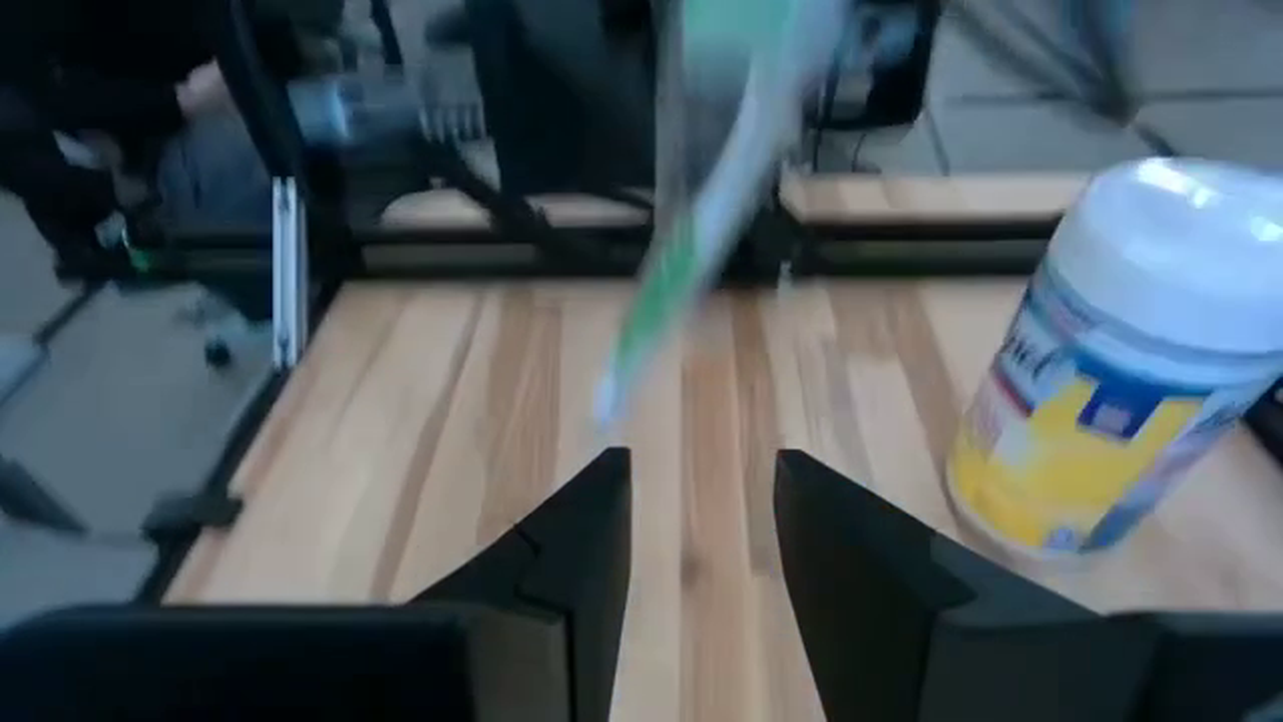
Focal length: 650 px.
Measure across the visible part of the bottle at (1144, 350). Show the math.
Physical size ≈ 22.4 cm
Endpoints: (1042, 555), (1236, 166)
Size in the image = √((1236 − 1042)² + (555 − 166)²) = 435 px
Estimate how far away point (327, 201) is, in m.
0.57
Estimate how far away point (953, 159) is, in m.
2.46
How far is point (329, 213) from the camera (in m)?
0.58
